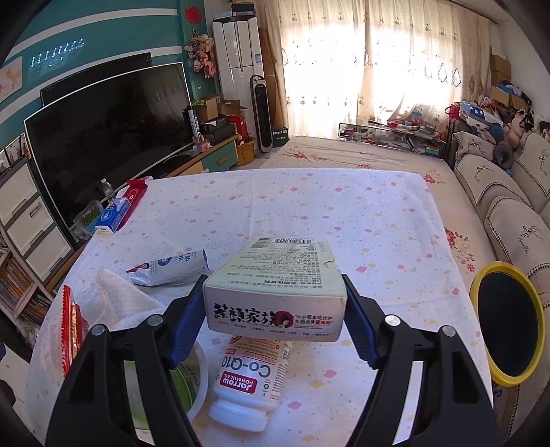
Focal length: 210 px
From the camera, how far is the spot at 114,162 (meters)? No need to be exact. It's 1.19 m away.
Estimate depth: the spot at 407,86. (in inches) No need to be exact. Approximately 66 in.
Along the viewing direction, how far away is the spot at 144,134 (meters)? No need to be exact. Roughly 1.36 m from the viewpoint.
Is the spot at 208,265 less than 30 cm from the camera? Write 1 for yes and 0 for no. 1
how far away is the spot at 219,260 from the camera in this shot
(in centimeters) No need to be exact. It's 24 cm away.
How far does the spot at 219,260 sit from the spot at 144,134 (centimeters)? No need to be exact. Best guess: 167 cm.
